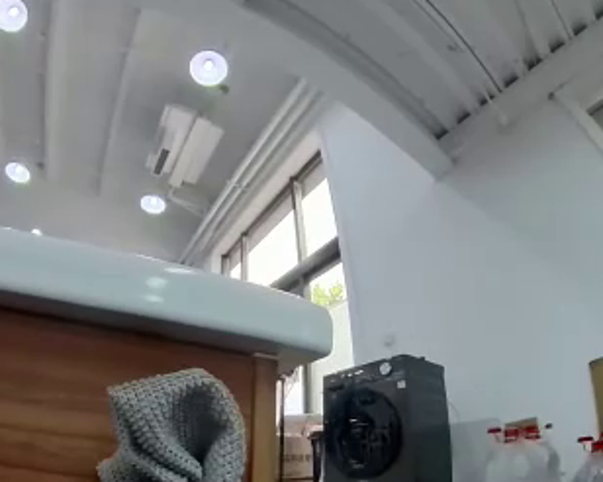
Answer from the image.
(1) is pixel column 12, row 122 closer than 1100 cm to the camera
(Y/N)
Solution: Y
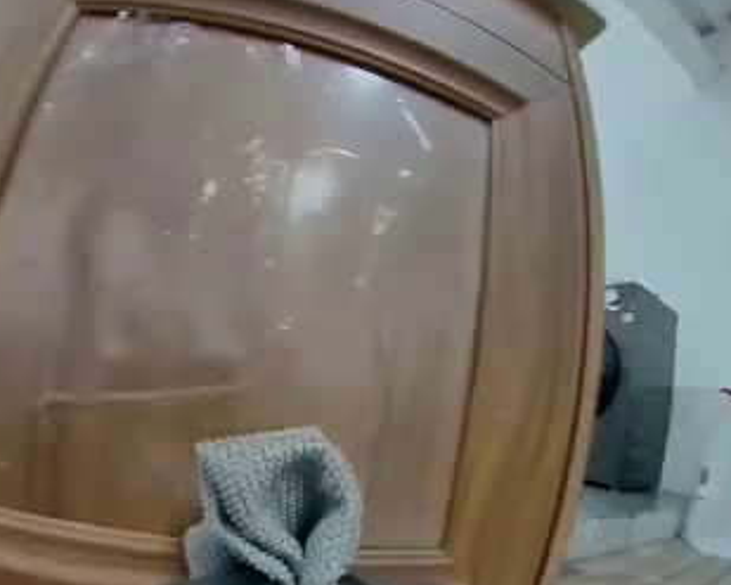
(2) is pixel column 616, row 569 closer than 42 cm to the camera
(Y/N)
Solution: N
